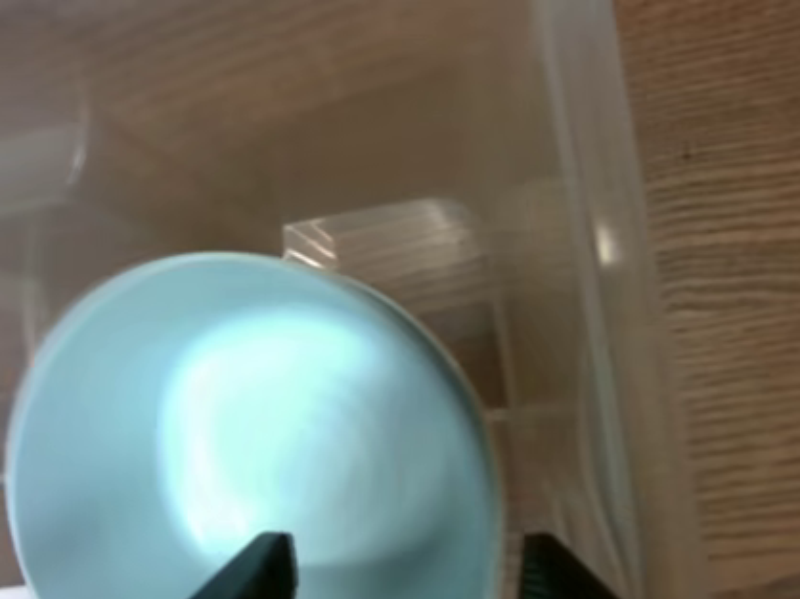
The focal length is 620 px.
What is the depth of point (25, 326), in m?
0.238
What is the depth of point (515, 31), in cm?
21.4
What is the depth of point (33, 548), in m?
0.154
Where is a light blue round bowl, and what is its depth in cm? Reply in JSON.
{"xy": [245, 404], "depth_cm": 18.0}
